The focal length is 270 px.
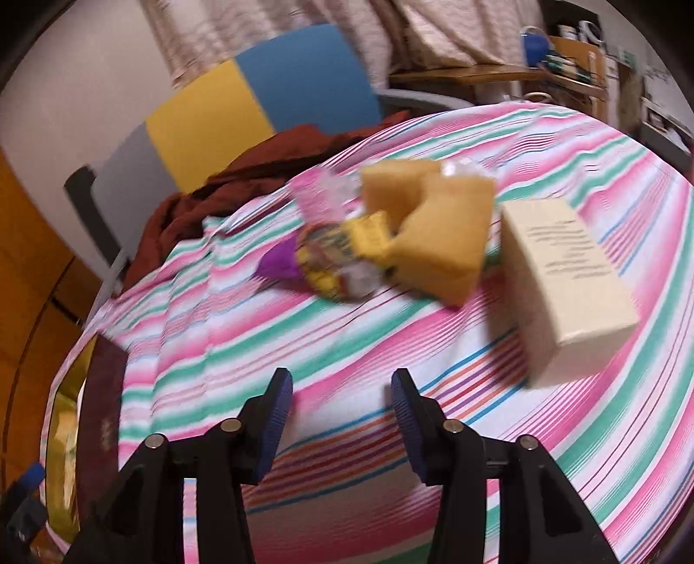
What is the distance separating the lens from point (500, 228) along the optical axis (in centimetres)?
13.9

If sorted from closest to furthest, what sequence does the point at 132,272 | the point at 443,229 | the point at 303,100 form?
the point at 443,229
the point at 132,272
the point at 303,100

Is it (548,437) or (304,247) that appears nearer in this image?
(548,437)

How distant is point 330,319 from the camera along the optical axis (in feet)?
0.621

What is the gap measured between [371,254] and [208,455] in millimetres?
142

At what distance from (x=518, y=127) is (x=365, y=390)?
43.9 centimetres

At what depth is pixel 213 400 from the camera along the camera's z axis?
0.176 m

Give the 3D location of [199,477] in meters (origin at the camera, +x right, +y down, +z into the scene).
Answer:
(-0.037, 0.046, 0.052)

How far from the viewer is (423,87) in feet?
2.364

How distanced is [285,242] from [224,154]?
74.1cm

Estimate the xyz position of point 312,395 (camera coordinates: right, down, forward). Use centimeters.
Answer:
(-1.8, 5.6, 15.6)

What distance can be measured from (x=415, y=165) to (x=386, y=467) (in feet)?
0.681

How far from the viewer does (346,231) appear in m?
0.172

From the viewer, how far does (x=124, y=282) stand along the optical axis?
0.484m

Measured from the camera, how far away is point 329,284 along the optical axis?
0.184m

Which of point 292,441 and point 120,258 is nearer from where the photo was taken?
point 292,441

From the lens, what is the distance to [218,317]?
23.1 cm

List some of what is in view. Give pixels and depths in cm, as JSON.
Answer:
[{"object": "cream box", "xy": [564, 278], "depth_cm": 8.8}, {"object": "purple packet", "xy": [280, 265], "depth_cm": 21.0}]
